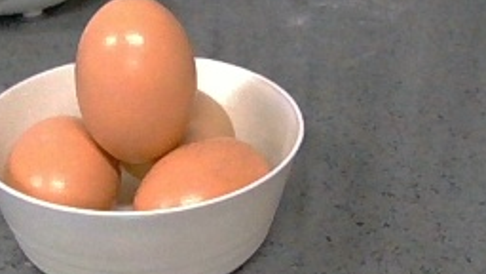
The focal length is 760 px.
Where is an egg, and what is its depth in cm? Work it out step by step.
Pixel: (135, 73)
Edge pixels: (76, 79), (196, 79)
Span in pixels = 196 - 76 = 120 px
Actual span ~ 4.2 cm
Depth = focal length * actual span / span in pixels = 760 * 4.2 / 120 = 26.6 cm
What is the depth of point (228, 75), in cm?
31.6
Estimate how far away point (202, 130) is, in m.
0.29
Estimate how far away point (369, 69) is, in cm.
43.3
